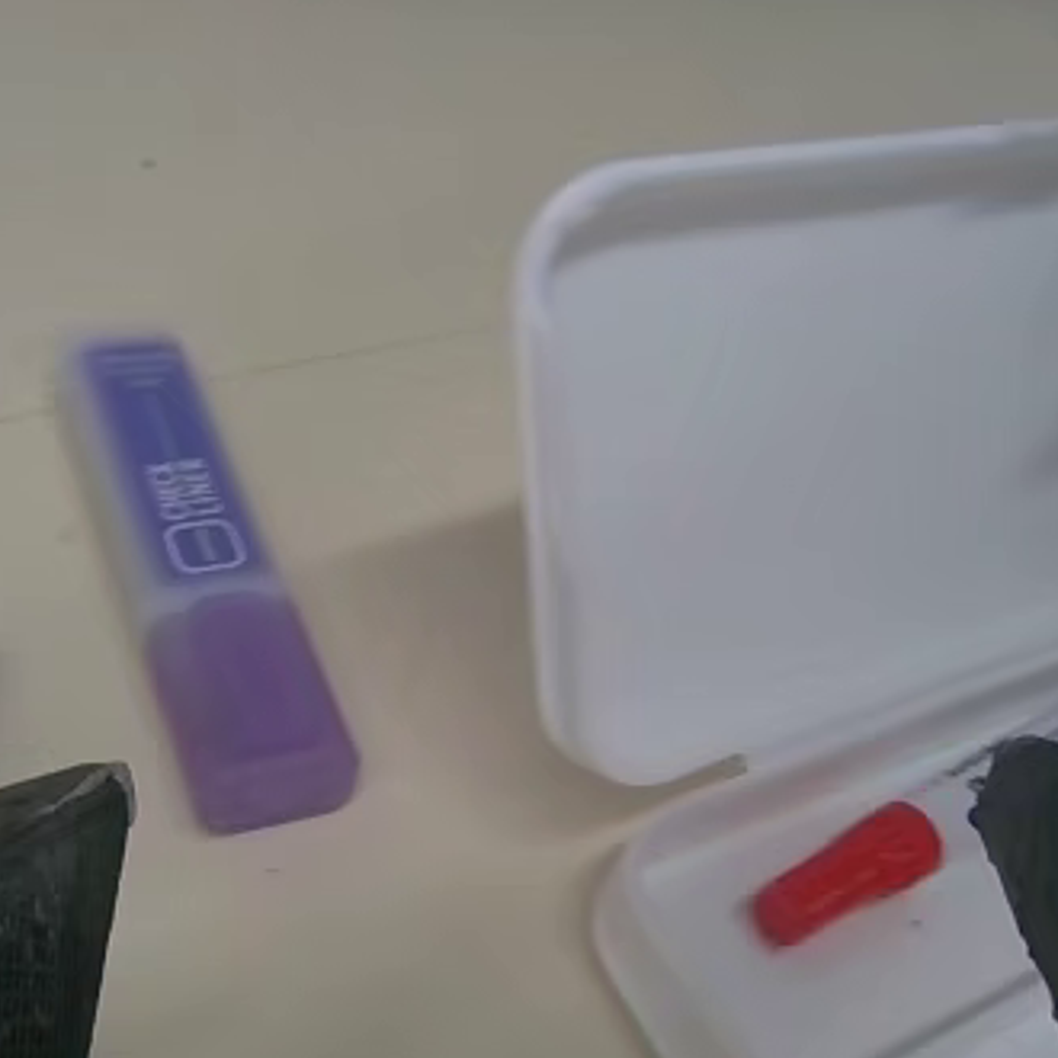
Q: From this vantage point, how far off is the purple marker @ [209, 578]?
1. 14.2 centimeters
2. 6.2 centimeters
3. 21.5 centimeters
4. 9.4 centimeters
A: 3
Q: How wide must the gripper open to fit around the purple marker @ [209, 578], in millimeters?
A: 25 millimeters
